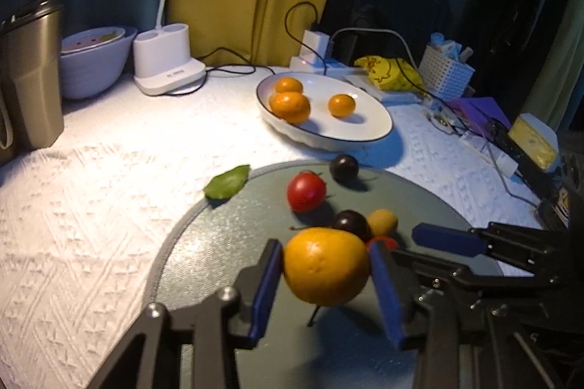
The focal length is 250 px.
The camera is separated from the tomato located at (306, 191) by 18.7 cm.
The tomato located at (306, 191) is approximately 3.3 cm in width.
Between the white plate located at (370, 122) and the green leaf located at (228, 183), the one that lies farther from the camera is the white plate.
